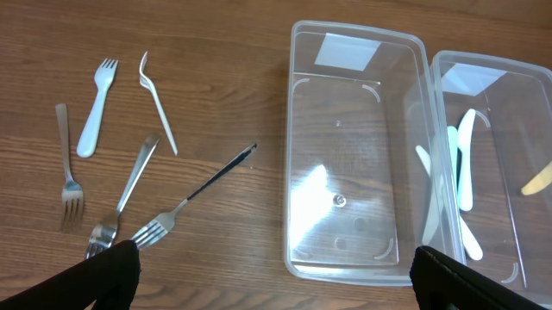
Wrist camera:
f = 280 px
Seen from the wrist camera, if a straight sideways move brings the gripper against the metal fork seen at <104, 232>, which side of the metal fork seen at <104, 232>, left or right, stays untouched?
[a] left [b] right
a
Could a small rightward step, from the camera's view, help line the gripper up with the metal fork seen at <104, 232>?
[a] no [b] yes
a
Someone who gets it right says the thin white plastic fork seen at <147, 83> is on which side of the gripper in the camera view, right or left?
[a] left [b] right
a
